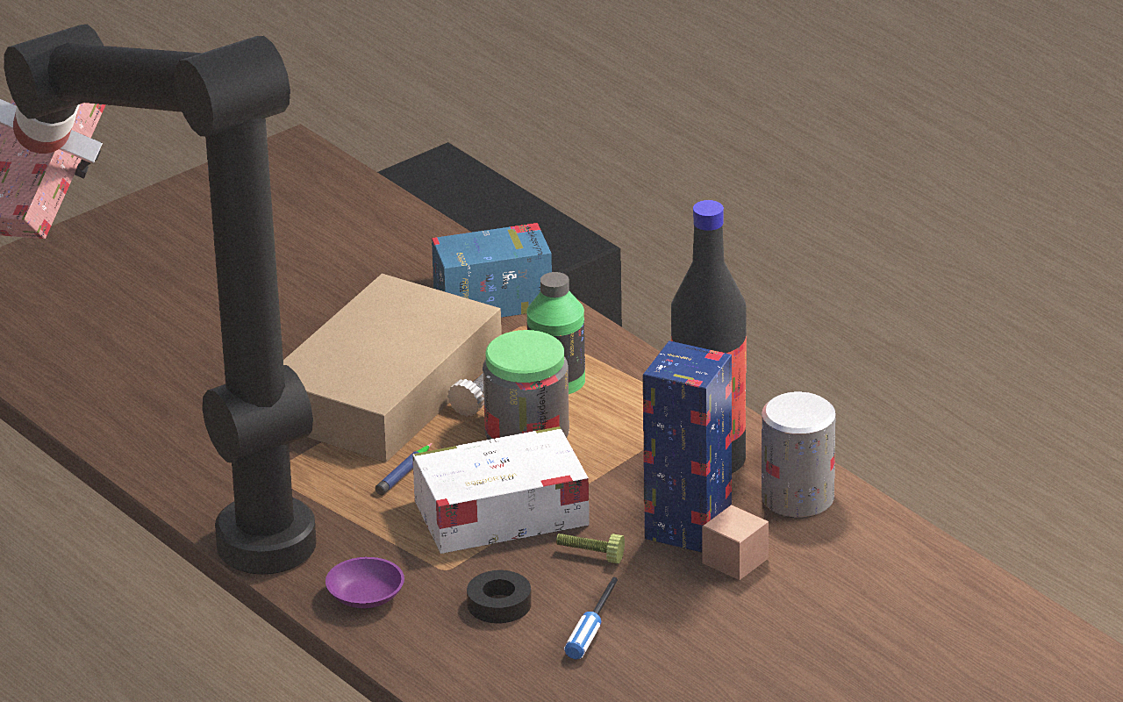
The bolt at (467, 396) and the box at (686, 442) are 0.35 meters apart.
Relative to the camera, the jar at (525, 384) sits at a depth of 4.59 meters.
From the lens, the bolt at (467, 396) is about 4.69 meters away.
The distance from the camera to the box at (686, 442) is 4.42 meters.
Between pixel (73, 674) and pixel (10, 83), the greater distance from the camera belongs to pixel (73, 674).
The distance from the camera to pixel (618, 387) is 4.74 meters.
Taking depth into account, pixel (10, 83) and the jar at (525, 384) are 0.61 meters apart.
